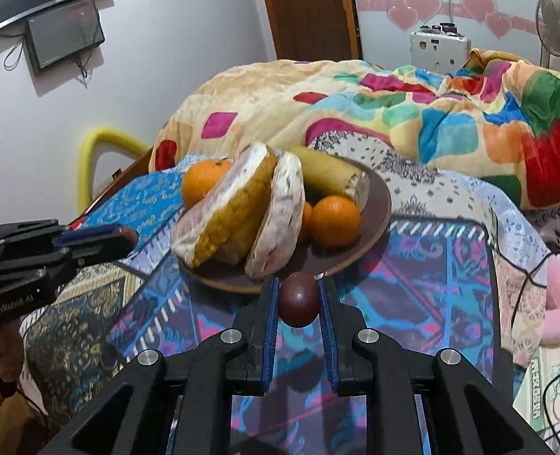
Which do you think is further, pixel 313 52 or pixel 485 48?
pixel 313 52

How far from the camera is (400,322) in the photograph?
149 mm

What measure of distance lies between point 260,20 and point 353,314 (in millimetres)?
2976

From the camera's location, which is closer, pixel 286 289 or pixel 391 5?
pixel 286 289

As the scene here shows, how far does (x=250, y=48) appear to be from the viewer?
2146 mm

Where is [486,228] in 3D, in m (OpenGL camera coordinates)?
(0.180, -0.002, -0.186)

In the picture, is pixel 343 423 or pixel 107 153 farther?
pixel 107 153

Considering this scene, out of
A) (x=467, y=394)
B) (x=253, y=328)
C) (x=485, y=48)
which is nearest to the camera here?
(x=467, y=394)

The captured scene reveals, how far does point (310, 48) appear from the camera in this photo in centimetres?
221.2

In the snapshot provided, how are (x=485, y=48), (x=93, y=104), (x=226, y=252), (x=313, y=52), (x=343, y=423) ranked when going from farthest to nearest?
(x=313, y=52)
(x=485, y=48)
(x=93, y=104)
(x=226, y=252)
(x=343, y=423)

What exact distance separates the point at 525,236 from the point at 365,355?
1.318 feet

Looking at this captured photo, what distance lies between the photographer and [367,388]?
6.3cm

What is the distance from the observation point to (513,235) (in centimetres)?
29.4

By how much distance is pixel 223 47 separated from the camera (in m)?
1.819

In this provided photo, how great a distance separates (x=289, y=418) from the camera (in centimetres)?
12.1

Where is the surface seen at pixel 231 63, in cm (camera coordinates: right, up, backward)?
(-42.6, 137.0, -194.9)

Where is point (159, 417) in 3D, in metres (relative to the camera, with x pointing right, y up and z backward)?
(-0.032, -0.050, -0.053)

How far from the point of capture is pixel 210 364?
65mm

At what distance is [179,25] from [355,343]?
2.021 metres

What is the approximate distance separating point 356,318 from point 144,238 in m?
0.264

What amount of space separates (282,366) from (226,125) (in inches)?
21.79

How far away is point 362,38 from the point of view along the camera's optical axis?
1.526 meters
